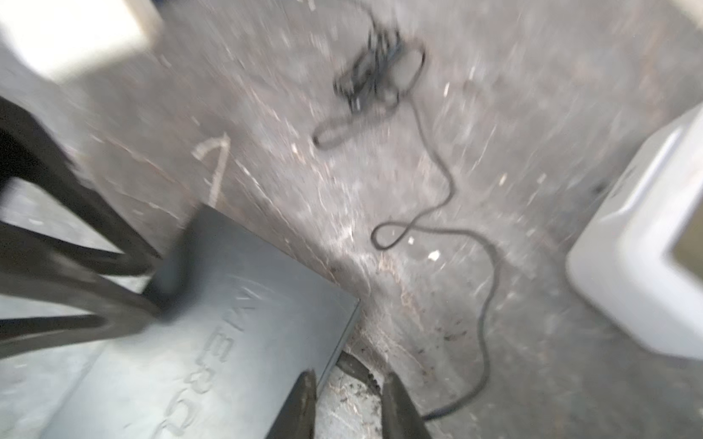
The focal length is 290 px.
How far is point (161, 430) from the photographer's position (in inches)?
5.05

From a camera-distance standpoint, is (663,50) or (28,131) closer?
(28,131)

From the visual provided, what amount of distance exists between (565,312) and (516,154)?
0.326 ft

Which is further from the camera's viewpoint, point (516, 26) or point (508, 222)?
point (516, 26)

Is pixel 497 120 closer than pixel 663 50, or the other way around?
pixel 497 120

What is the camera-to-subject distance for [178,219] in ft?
0.589

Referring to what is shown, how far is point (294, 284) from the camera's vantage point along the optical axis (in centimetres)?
14.6

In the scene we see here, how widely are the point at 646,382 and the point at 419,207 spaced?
0.519 ft

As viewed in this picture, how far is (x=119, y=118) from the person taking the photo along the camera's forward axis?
0.197 m

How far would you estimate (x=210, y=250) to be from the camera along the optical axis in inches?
5.91

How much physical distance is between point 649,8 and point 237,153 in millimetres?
347

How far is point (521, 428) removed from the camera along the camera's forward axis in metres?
0.155

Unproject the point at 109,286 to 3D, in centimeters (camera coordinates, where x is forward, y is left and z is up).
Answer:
(11.2, 9.5, -2.5)

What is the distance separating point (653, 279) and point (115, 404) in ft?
0.841

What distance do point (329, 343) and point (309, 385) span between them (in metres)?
0.057

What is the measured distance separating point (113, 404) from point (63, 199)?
90 mm

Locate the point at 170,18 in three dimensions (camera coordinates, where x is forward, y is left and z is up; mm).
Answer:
(221, 139, 146)

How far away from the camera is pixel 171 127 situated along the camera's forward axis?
7.71 inches

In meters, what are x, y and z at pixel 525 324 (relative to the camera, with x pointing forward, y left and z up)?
(0.169, -0.103, -0.059)

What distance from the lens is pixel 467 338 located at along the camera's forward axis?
0.546ft

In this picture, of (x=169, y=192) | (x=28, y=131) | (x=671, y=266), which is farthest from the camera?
(x=169, y=192)

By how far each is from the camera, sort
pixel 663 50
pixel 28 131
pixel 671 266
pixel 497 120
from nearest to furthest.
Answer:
pixel 28 131
pixel 671 266
pixel 497 120
pixel 663 50

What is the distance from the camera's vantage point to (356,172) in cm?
19.1
